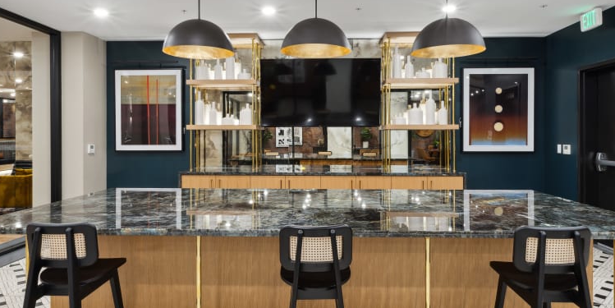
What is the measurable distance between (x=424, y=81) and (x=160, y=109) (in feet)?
12.1

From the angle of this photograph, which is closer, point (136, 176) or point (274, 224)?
point (274, 224)

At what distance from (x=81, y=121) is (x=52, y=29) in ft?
3.96

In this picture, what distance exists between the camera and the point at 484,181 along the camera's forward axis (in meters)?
5.93

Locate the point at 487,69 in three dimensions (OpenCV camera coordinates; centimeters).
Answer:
(250, -117, 585)

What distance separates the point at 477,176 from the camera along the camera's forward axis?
5.93 metres

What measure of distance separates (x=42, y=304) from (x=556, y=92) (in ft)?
20.0

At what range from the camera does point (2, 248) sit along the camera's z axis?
471 centimetres

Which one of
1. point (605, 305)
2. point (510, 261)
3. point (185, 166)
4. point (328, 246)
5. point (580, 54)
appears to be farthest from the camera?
point (185, 166)

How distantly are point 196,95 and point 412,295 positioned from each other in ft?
13.2

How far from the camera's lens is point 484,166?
5.93m

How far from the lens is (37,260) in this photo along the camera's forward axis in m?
1.89

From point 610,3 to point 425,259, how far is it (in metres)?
3.91

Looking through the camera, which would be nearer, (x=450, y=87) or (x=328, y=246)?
(x=328, y=246)

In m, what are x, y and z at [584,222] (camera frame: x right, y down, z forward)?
(1.37, 0.34, 2.08)

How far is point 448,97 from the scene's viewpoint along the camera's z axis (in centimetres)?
585

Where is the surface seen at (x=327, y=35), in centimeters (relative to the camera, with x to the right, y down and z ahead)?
(13, -79, 282)

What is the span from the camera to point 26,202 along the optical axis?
21.2 feet

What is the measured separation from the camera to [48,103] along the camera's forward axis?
5508 mm

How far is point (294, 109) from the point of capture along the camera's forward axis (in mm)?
5882

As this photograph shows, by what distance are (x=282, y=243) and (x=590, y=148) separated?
466cm

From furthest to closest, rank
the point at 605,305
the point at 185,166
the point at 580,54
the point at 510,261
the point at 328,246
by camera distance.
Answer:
the point at 185,166, the point at 580,54, the point at 605,305, the point at 510,261, the point at 328,246

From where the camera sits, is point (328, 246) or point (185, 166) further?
point (185, 166)
